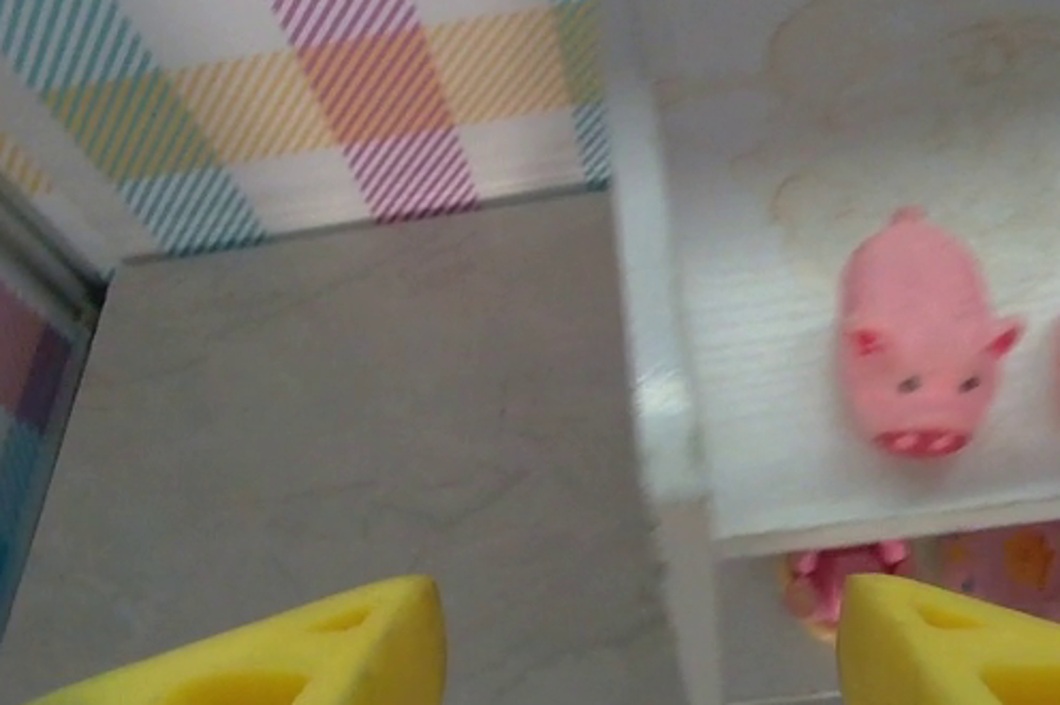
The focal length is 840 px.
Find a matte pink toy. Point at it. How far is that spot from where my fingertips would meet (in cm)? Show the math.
Where the fingertips would meet: pixel (640, 621), depth ~ 9.3 cm
Matte pink toy: pixel (924, 342), depth ~ 15.7 cm
Ahead = object depth - fingertip depth = 15.7 - 9.3 = 6.4 cm
Right of the fingertips ~ 5.4 cm
Down from the fingertips ~ -2.8 cm
Distance = sqrt(ahead**2 + right**2 + down**2) = sqrt(6.4**2 + 5.4**2 + (-2.8)**2) = 8.8 cm
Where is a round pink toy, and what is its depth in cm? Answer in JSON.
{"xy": [1052, 569], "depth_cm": 30.6}
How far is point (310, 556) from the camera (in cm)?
52.0
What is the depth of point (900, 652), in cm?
7.3
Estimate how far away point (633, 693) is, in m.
0.459
